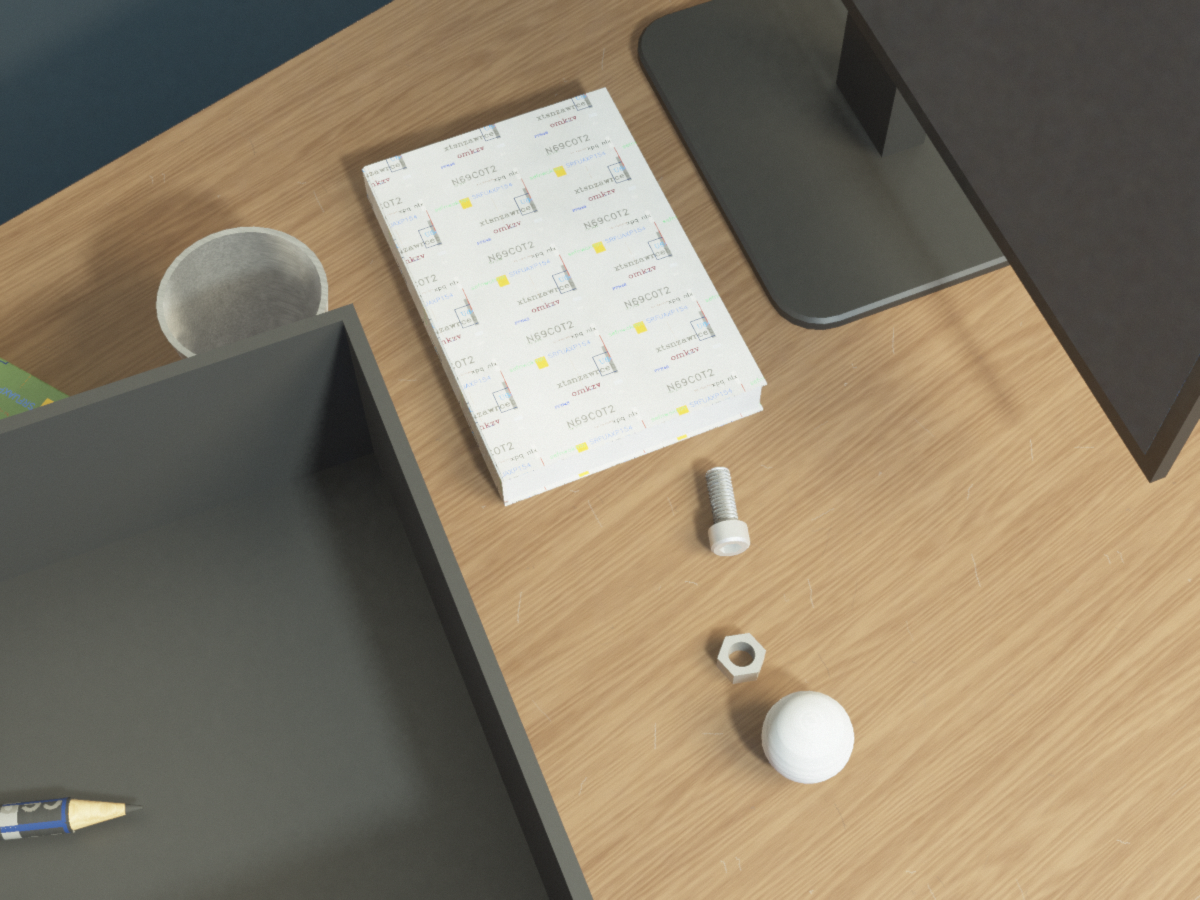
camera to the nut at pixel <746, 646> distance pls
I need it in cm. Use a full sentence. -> The camera depth at the nut at pixel <746, 646> is 81.1 cm.
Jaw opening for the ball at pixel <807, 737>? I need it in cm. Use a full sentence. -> Edge to edge, the ball at pixel <807, 737> spans 3.9 cm.
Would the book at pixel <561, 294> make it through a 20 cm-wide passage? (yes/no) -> yes
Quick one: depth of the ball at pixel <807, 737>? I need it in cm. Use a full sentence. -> The picture puts the ball at pixel <807, 737> at a depth of 75.6 cm.
